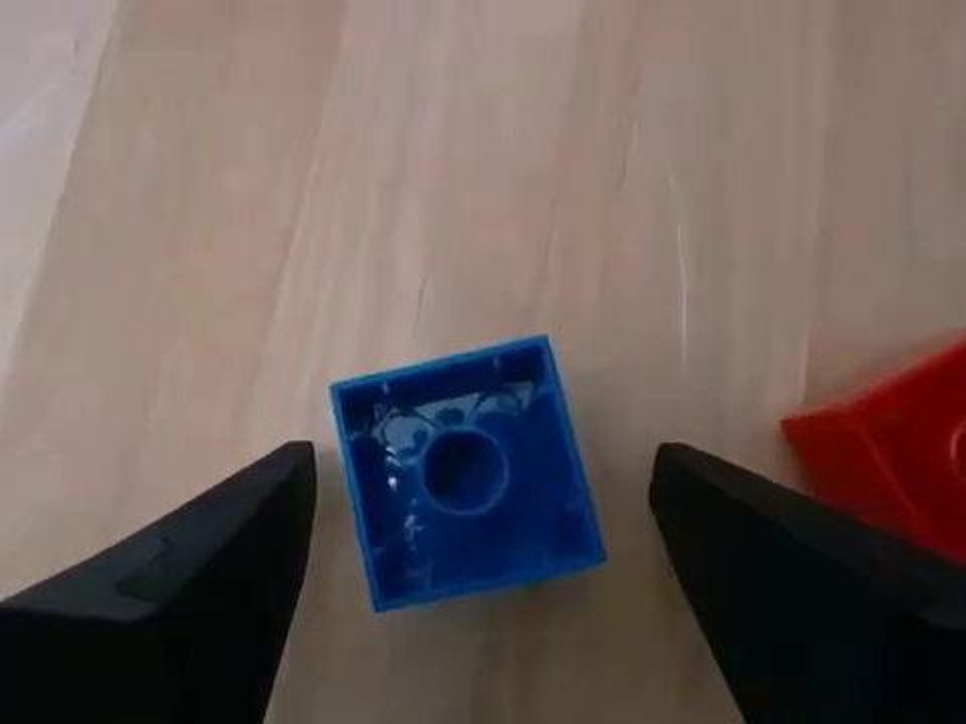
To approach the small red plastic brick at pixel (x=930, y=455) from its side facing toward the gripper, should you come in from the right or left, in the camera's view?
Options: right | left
left

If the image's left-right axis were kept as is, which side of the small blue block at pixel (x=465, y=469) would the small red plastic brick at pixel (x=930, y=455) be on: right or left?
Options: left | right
right

